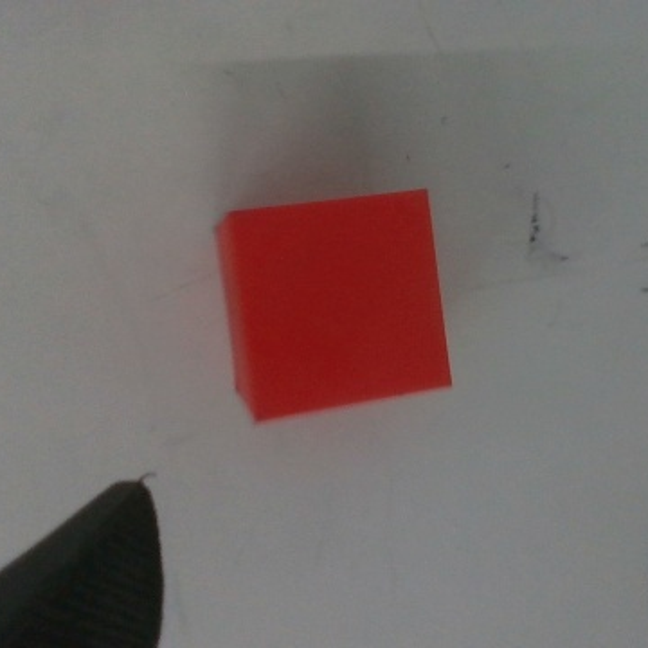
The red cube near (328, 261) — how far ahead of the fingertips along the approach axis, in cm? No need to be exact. 8 centimeters.
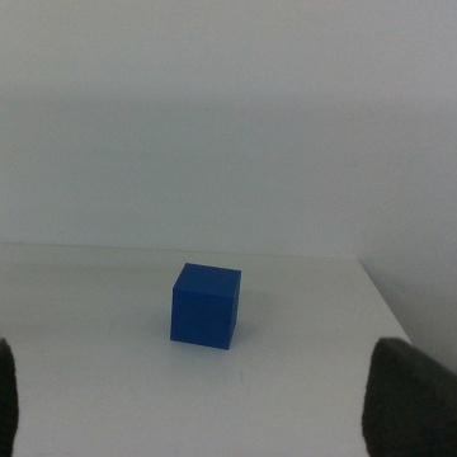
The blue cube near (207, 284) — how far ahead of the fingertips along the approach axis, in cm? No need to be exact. 33 centimeters.
